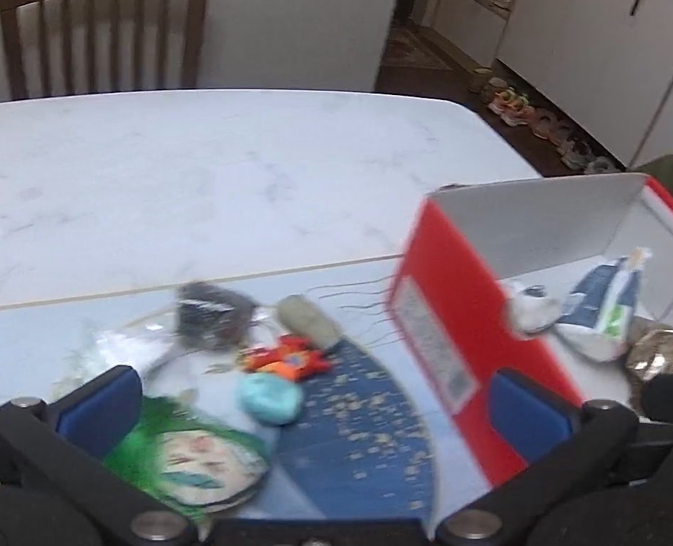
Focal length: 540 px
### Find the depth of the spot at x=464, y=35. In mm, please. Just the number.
2703

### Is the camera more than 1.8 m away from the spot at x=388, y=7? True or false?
false

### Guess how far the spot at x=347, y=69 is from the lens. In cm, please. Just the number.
138.3

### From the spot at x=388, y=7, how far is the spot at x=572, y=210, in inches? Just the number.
42.4

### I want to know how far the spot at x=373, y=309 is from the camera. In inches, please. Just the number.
15.9

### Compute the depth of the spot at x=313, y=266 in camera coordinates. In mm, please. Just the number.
421

